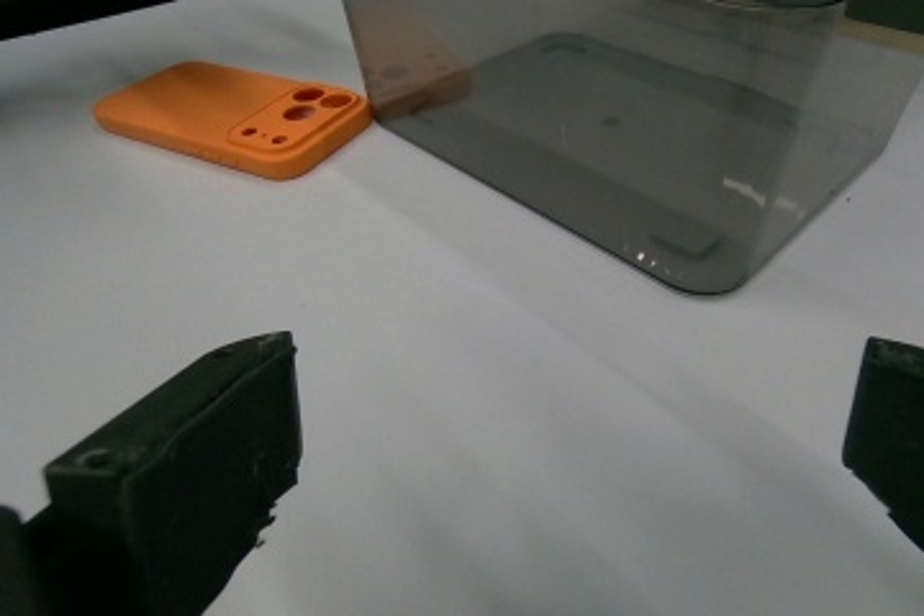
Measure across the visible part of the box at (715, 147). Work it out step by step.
Real size ~ 21.2 cm
Endpoints: (422, 147), (884, 147)
Size in pixels = 884 - 422 = 462 px
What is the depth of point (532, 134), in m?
0.21
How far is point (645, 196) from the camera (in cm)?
18.8
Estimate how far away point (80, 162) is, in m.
0.29
